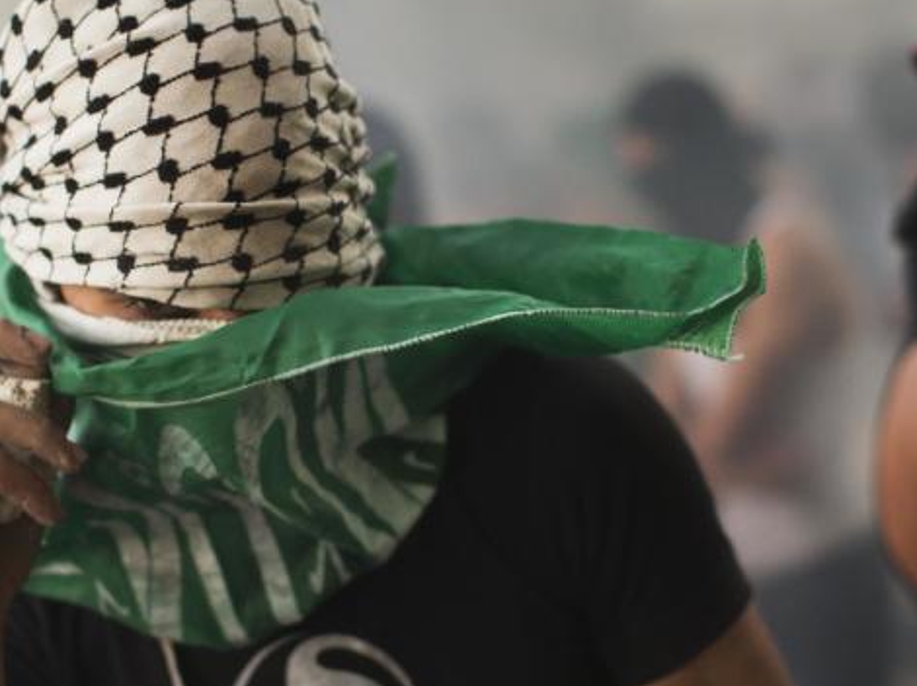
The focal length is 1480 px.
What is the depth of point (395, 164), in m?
2.781
